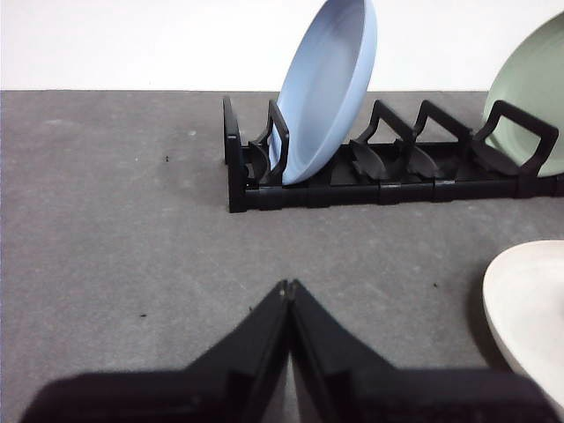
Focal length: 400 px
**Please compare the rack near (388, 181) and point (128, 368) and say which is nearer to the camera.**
Point (128, 368).

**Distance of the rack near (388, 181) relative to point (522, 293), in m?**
0.162 m.

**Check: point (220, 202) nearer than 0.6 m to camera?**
Yes.

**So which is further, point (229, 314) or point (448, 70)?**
Point (448, 70).

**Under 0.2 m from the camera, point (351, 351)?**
Yes.

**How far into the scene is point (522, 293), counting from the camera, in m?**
0.301 m.

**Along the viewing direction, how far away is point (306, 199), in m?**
0.394 m.

